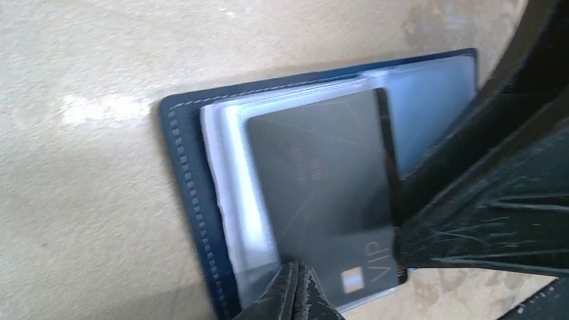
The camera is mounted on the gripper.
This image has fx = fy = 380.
<question>Please estimate the fingertips' distance from the dark card seen at x=320, y=159.</question>
<answer>0.045 metres.</answer>
